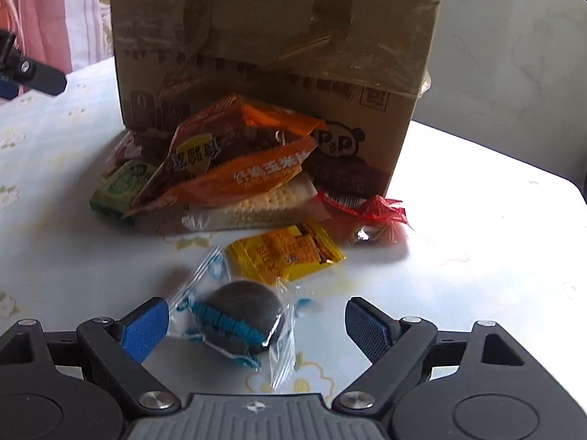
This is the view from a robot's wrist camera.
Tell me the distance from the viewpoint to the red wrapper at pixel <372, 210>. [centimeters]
25.0
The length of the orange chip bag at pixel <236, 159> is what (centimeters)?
13.6
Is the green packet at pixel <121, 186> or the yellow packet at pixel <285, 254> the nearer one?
yellow packet
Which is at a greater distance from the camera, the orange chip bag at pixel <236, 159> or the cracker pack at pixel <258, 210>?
cracker pack
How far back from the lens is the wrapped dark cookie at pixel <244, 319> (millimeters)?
166
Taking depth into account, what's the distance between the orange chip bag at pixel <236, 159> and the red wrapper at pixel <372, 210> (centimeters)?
12.2
